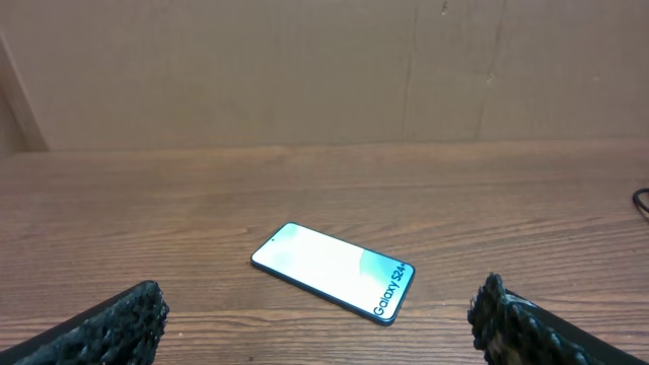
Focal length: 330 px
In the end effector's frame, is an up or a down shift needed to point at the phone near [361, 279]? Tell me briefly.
It's down in the gripper's frame.
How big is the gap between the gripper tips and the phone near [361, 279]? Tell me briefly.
approx 232 mm
